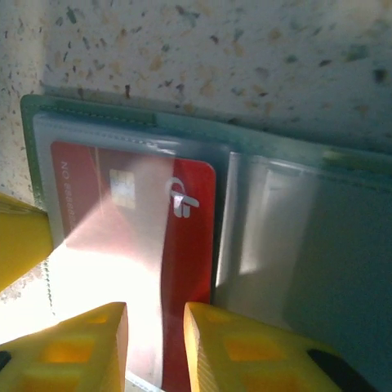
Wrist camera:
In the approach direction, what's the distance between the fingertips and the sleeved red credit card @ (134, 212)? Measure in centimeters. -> 1.3 cm ahead.
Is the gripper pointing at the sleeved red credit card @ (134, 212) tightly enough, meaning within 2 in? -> Yes.
